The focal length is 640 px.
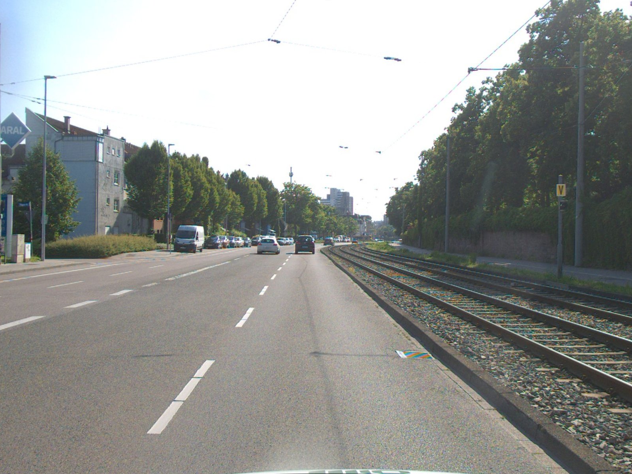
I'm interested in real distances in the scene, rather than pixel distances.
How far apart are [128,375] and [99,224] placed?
6228 centimetres

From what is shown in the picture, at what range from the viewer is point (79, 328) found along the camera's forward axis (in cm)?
1047

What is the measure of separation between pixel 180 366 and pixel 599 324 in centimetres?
839

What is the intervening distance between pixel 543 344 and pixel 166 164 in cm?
6023

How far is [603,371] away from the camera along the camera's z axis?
7.81 meters

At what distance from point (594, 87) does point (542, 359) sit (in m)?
28.1

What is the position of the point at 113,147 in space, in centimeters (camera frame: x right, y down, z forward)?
(-2173, -918, 6881)

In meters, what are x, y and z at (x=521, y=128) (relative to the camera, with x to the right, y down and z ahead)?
(13.39, -6.76, 41.35)

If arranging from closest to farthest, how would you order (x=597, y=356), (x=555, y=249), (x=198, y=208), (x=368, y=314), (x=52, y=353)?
(x=52, y=353) → (x=597, y=356) → (x=368, y=314) → (x=555, y=249) → (x=198, y=208)

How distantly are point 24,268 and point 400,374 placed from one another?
87.9ft

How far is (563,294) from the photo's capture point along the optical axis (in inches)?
747

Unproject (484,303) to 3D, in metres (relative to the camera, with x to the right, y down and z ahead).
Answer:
(4.24, 1.59, 15.97)

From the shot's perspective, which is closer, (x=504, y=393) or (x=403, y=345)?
(x=504, y=393)

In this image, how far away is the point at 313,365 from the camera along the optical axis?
7.64 meters

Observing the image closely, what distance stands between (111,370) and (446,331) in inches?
206

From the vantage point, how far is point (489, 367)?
24.2 feet

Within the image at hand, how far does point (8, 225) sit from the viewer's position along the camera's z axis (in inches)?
1364

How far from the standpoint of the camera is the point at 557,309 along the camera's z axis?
47.6ft

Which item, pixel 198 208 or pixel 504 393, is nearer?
pixel 504 393

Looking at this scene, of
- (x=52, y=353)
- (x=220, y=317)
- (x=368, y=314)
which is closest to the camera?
(x=52, y=353)

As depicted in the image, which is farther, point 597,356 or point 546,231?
point 546,231

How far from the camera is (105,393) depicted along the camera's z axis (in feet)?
20.3

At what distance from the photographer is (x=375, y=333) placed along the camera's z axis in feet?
34.4
